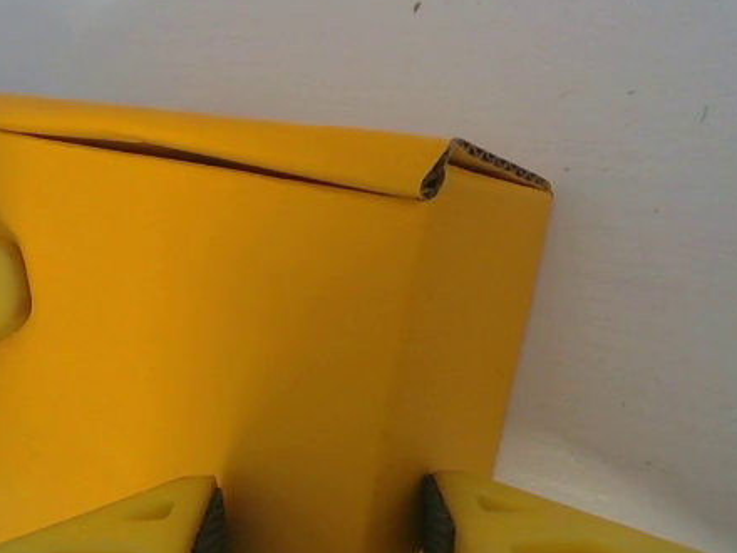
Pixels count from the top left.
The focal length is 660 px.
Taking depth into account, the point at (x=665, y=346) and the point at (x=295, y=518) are 2in apart.
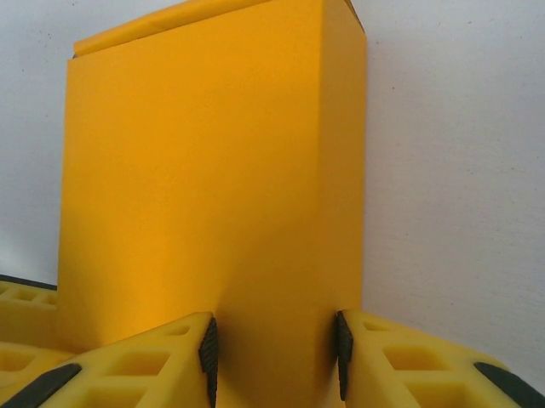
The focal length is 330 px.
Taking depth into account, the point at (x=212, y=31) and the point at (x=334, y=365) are 4in apart.
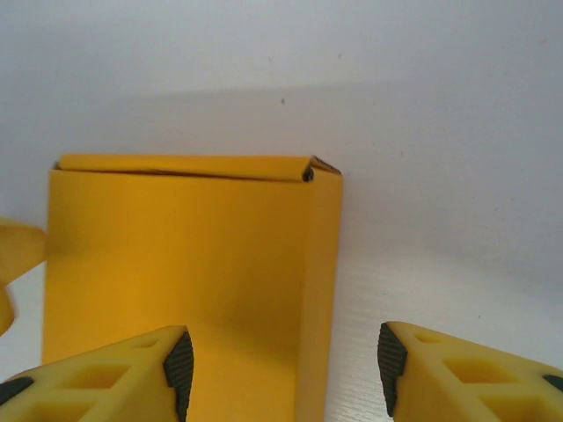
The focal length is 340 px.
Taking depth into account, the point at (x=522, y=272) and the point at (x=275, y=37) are 5in apart.
